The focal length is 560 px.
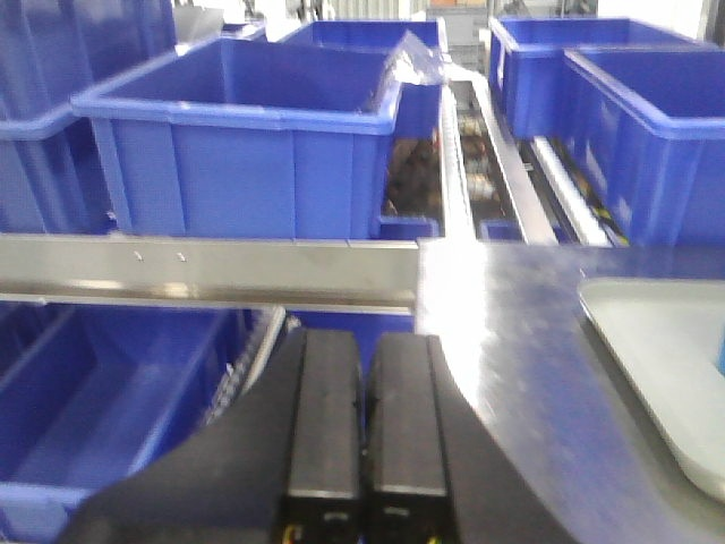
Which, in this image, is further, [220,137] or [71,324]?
[71,324]

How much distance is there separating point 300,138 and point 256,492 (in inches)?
21.44

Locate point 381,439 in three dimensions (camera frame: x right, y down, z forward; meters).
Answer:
(0.005, 0.029, 0.086)

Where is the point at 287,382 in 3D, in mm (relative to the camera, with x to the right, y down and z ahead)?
(-11, 23, 98)

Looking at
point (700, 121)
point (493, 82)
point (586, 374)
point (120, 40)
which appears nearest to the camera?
point (586, 374)

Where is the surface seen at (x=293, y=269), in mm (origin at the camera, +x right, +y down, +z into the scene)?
(-65, 25, 668)

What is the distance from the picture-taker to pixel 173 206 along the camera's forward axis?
0.646 metres

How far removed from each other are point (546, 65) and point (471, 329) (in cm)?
69.8

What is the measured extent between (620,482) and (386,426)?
0.267 m

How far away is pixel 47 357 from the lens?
106.2cm

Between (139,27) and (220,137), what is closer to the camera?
(220,137)

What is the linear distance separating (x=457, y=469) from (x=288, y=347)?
4.4 cm

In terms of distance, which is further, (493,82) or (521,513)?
(493,82)

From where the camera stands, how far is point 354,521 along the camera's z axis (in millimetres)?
78

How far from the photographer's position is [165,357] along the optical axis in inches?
47.81

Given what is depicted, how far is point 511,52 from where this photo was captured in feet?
3.266

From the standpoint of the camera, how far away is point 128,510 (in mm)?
61

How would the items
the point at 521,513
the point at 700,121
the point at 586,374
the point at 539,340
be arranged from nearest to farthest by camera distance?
the point at 521,513, the point at 586,374, the point at 539,340, the point at 700,121

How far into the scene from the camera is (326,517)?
0.250ft

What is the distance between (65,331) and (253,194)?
0.698m

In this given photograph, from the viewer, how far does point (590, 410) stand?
35.0 centimetres

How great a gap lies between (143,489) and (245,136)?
21.81 inches

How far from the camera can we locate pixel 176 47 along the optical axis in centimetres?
96.4
